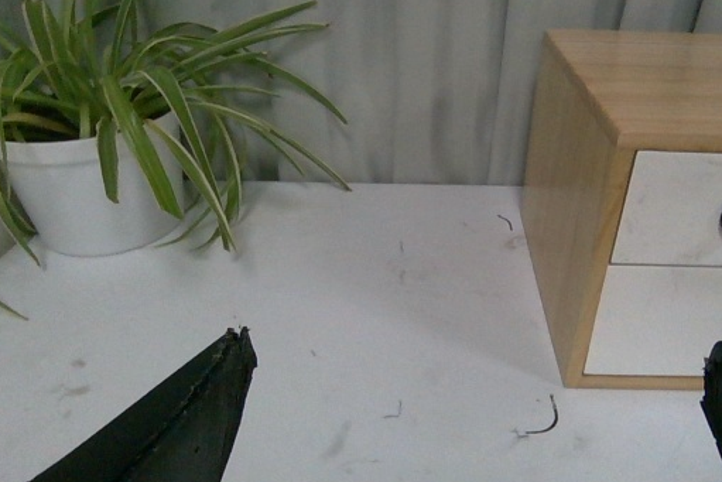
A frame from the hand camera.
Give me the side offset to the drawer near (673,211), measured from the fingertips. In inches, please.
5.8 inches to the right
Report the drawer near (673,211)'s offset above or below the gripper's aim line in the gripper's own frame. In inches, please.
3.9 inches down
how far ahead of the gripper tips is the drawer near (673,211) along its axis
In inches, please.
8.8 inches
